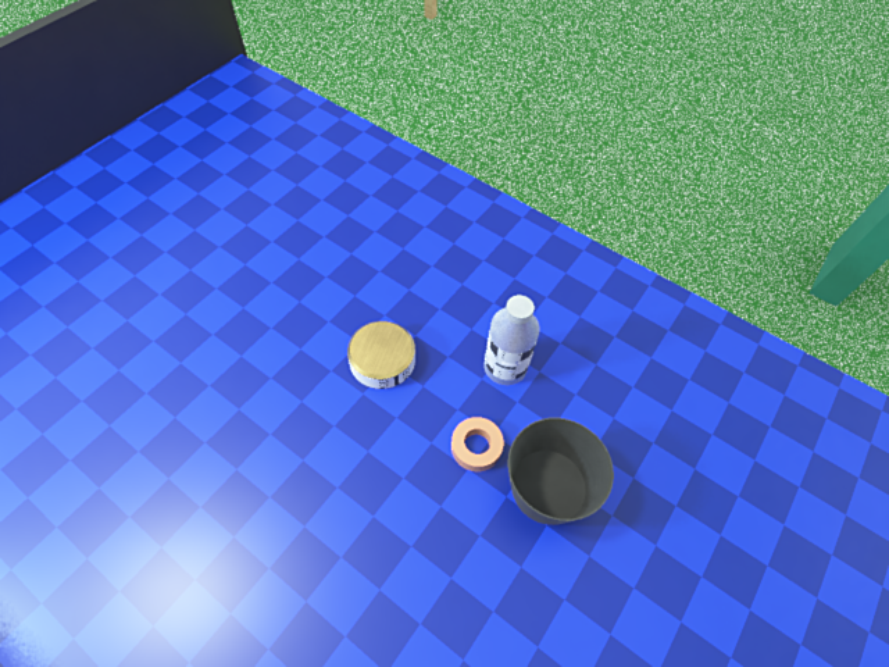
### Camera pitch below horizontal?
About 58°

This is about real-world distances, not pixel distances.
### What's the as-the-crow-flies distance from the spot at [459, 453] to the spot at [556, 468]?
About 0.117 m

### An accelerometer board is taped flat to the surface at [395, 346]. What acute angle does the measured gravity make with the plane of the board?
About 90°

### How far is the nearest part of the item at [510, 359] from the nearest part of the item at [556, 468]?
About 0.080 m

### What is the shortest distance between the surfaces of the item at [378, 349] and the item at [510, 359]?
About 0.090 m

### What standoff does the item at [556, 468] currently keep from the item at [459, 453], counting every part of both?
About 0.018 m

